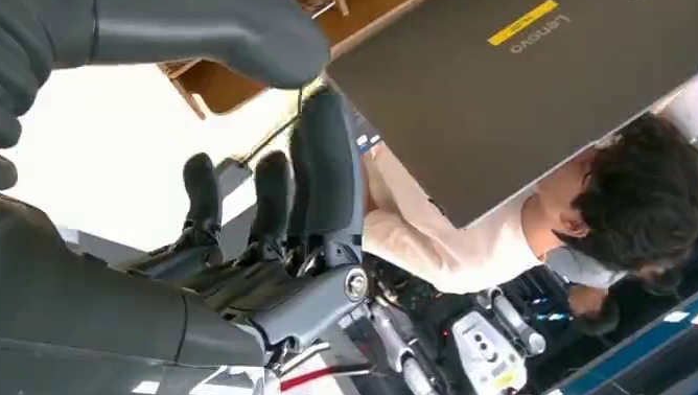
Seen from the camera, the spot at pixel 132,147 lies at a depth of 0.44 metres.
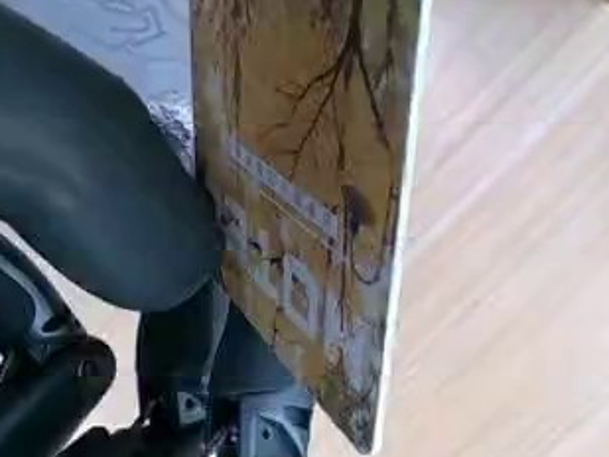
Seen from the camera, the spot at pixel 505,290 lies at a depth of 0.28 metres.
